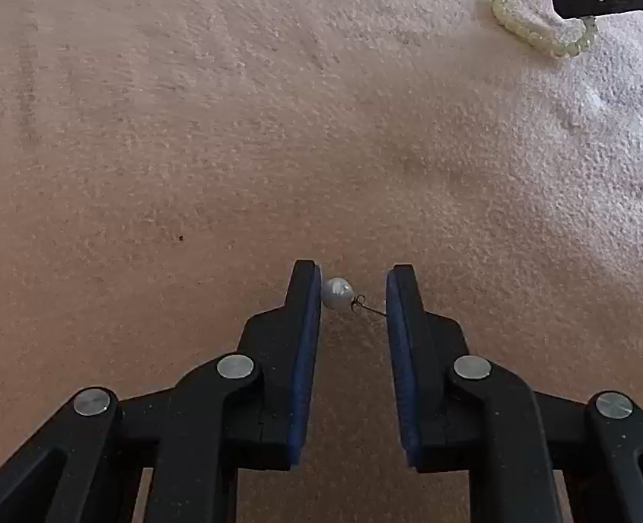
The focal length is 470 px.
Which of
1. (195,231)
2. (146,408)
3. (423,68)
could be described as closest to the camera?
(146,408)

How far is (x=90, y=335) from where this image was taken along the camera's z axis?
0.123m

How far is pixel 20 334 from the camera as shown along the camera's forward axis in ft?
0.391

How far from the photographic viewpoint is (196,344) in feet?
0.413

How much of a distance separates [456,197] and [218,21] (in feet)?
0.443

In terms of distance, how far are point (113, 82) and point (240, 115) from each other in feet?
0.192

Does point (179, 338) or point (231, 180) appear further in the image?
point (231, 180)

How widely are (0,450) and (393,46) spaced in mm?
219

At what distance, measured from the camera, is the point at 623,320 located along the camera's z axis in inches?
5.53

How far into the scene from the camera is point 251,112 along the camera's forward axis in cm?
16.8

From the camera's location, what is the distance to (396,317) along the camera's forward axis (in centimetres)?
9.7

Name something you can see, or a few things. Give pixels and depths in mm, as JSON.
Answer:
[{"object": "small round pearl earring", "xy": [338, 291], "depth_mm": 135}]

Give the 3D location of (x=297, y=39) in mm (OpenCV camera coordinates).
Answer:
(-12, -97, 192)

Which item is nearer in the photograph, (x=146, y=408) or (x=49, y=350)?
(x=146, y=408)

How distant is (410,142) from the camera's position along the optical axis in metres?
0.168

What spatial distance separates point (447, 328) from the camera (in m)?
0.089

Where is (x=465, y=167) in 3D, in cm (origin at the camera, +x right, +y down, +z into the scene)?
(5.3, -3.4, 16.6)

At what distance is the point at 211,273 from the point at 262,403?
0.223 feet
